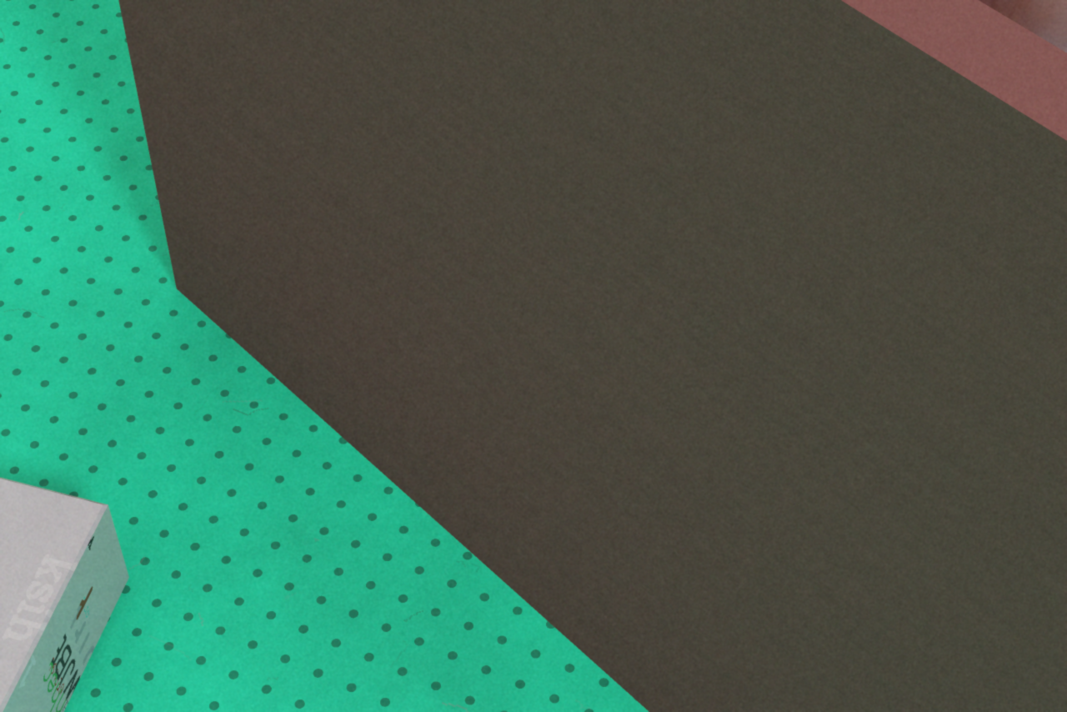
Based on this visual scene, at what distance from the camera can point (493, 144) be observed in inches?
12.64

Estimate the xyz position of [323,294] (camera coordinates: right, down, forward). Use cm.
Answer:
(-4.9, -1.4, 41.6)

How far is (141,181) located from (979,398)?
1.033 ft

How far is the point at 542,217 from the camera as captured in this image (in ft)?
1.06

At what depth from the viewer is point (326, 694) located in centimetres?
41.3

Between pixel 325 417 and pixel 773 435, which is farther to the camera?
pixel 325 417

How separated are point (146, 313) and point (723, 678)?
19.8cm

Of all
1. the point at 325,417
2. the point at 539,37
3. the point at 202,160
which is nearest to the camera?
the point at 539,37

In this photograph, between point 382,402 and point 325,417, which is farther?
point 325,417

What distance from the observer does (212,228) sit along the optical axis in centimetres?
44.4

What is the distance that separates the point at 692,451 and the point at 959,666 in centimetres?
6.2

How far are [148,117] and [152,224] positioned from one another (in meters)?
0.07

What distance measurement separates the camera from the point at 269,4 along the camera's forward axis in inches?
13.95

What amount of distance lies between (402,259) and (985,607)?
0.15 metres

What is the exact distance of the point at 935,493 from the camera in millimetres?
281

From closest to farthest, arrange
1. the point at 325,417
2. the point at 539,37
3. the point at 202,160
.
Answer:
1. the point at 539,37
2. the point at 202,160
3. the point at 325,417

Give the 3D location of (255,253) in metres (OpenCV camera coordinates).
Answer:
(-0.068, -0.025, 0.432)

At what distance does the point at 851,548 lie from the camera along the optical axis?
308 millimetres

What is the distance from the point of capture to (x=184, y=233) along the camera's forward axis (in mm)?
460

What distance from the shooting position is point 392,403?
0.42 metres

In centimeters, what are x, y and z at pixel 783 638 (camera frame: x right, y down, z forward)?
(4.9, 5.5, 34.5)

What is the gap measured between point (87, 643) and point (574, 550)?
0.384 feet
